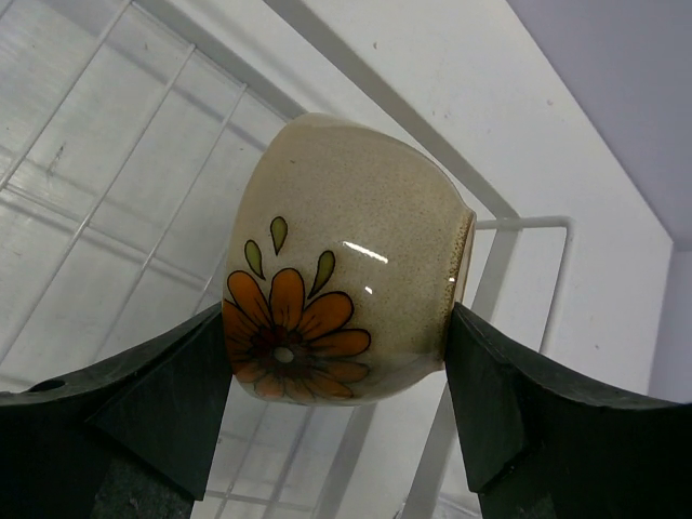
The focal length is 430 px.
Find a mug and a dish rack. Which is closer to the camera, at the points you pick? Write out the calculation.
Mug: pixel (349, 253), depth ≈ 11.9 cm
Dish rack: pixel (137, 127), depth ≈ 20.7 cm
Compare the depths: 11.9 < 20.7
Closer to the camera: mug
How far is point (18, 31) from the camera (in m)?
0.18
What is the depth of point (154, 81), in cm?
21.0
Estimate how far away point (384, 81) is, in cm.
15.7
